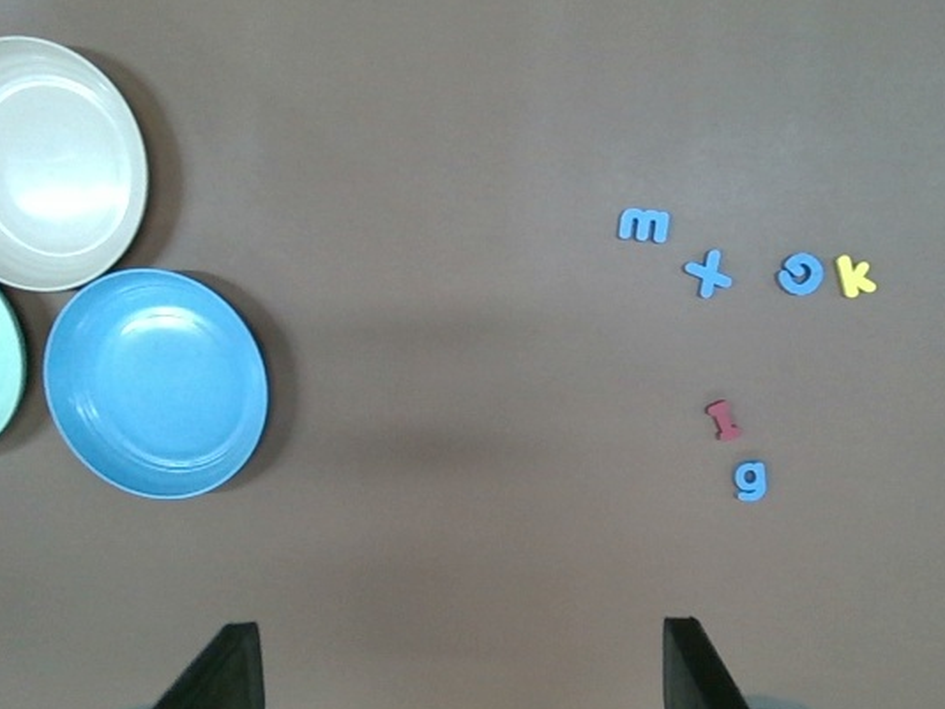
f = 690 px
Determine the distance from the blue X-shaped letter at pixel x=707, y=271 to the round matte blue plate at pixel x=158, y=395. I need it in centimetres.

Roughly 47.8 cm in a straight line.

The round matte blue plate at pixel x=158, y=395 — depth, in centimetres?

Approximately 59.6 cm.

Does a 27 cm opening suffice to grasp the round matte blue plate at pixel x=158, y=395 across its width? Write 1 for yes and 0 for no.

1

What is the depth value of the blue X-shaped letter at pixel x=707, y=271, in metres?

It's about 0.536 m away.

